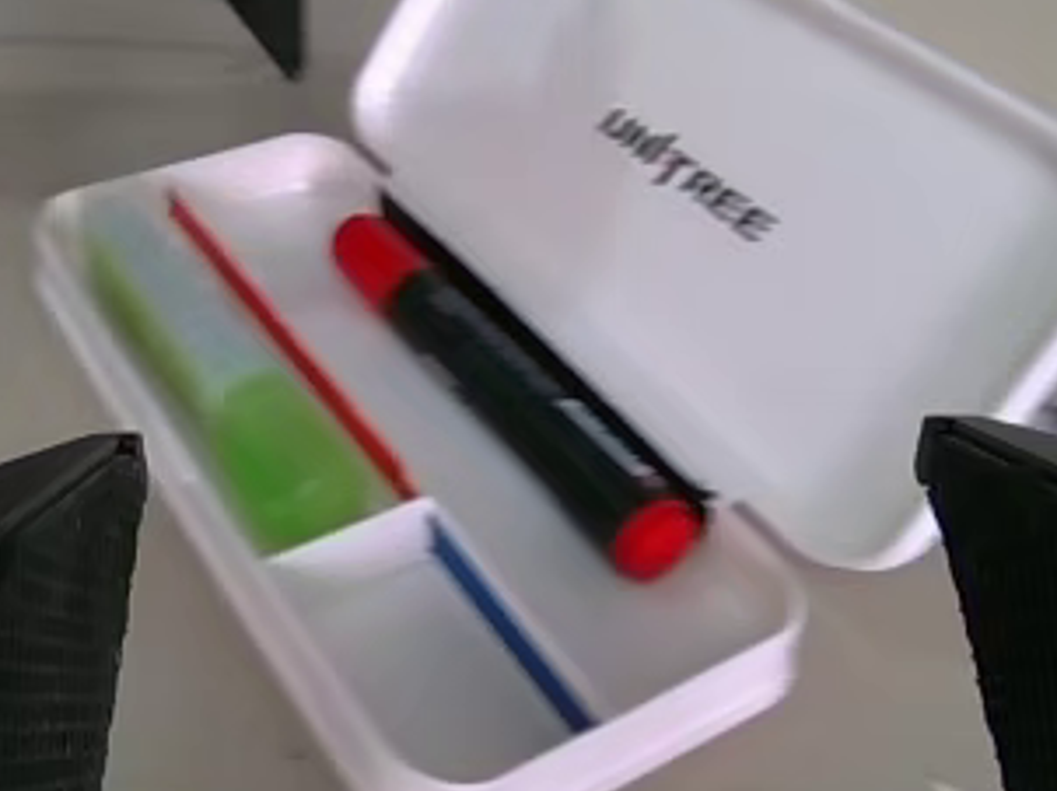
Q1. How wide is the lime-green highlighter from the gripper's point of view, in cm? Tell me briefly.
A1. Something like 2.5 centimeters.

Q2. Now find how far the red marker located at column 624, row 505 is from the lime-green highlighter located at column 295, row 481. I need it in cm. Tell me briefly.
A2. roughly 7.0 centimeters

